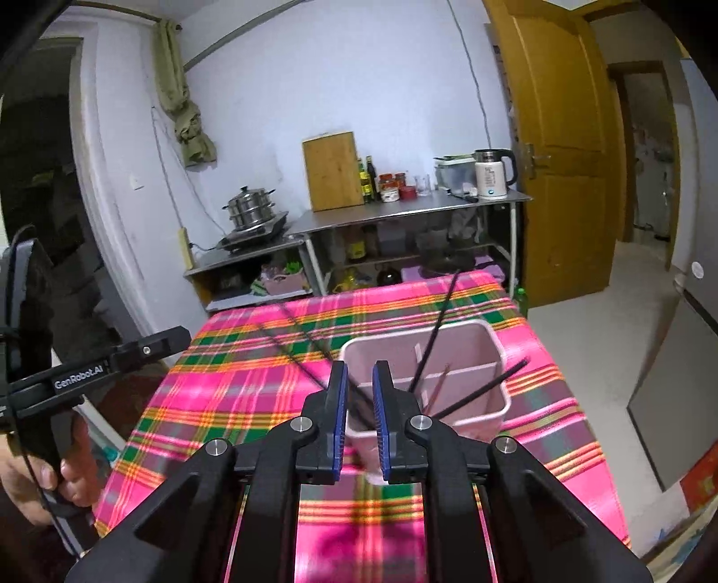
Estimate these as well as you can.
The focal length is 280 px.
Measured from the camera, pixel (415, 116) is 1.312 m away.
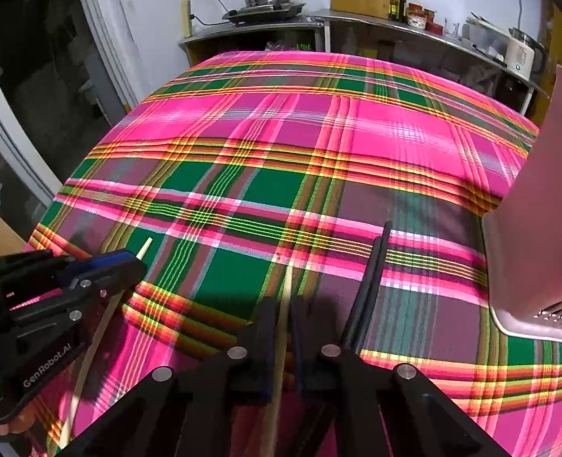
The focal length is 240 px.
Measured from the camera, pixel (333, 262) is 0.136 m away.
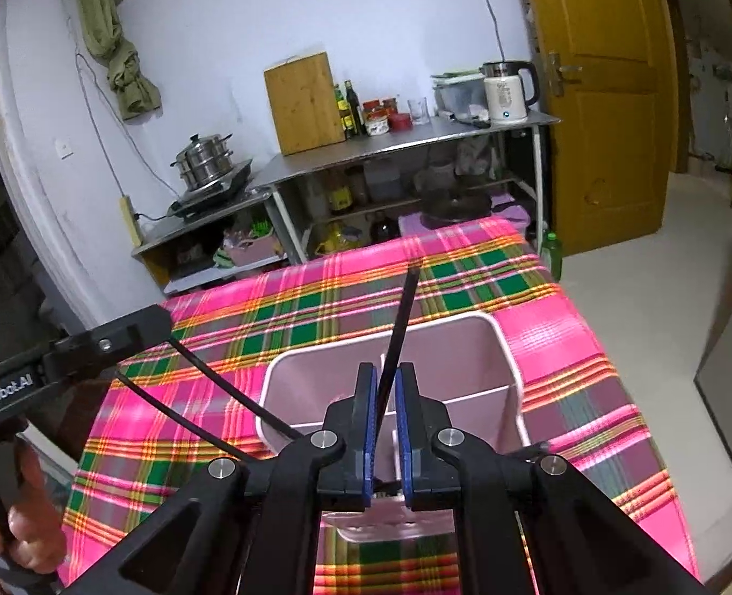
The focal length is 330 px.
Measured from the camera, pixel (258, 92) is 1.290 m away.
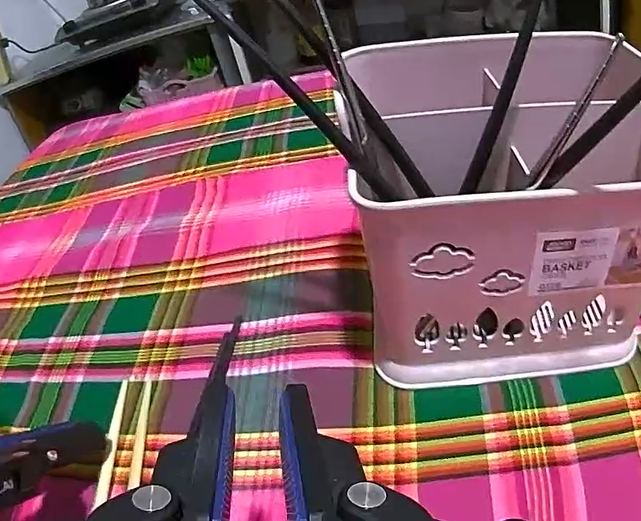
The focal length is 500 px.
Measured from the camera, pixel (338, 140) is 0.192 m away.
